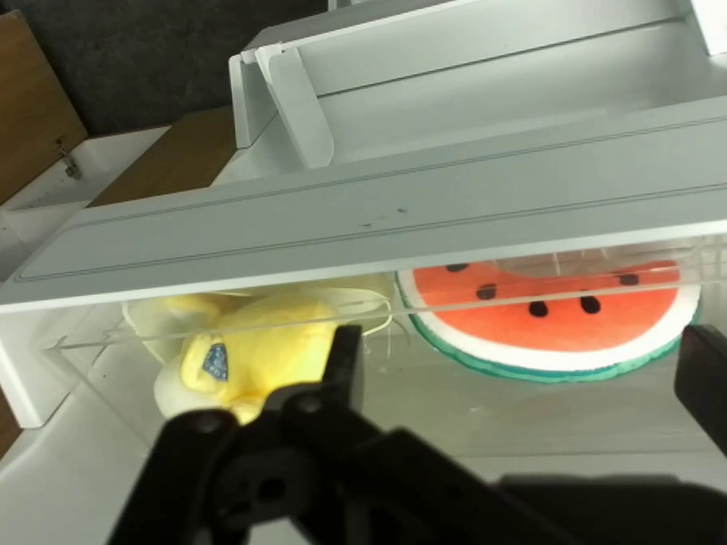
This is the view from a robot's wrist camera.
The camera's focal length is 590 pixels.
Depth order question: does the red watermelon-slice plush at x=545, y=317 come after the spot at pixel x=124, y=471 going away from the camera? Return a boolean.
False
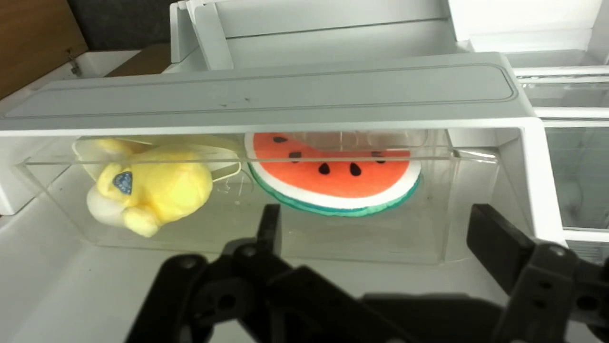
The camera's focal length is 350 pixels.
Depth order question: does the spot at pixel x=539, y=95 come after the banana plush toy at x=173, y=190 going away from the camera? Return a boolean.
True
